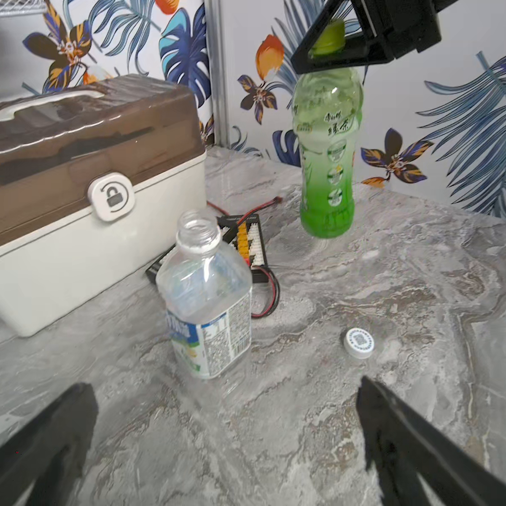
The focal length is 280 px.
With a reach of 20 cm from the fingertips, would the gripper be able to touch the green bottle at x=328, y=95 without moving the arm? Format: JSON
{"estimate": false}
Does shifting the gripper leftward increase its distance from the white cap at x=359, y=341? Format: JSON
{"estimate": true}
